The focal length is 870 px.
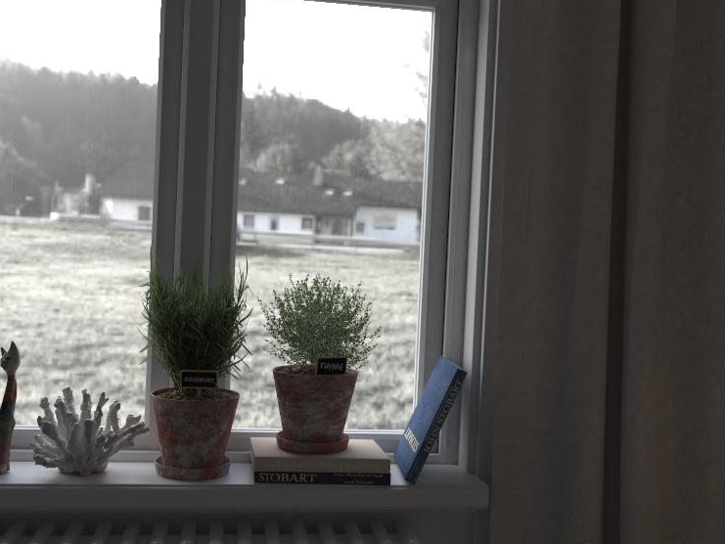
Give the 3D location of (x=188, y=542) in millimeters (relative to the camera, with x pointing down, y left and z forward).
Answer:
(442, 285, 1419)

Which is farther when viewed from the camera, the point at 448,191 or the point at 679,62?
the point at 448,191

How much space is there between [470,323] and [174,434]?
0.58 metres

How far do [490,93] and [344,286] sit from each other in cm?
46

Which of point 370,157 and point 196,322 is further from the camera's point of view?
point 370,157

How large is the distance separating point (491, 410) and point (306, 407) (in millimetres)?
349

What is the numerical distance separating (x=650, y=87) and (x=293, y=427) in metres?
0.85

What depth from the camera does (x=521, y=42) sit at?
4.95ft

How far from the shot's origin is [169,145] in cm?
162

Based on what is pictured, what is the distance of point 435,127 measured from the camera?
5.54 ft

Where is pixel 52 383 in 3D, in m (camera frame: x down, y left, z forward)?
(0.21, 0.58, 1.62)

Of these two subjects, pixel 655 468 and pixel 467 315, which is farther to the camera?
pixel 467 315

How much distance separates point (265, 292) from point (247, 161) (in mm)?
252

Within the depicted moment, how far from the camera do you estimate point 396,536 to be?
153cm

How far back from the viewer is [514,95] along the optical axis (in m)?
1.52

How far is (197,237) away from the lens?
5.26ft

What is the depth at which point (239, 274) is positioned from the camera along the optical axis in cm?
167

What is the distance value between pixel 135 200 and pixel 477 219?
2.11 ft

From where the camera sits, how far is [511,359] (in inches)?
60.3

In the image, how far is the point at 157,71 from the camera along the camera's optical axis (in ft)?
5.36

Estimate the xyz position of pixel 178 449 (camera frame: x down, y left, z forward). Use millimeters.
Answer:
(304, 315, 1488)
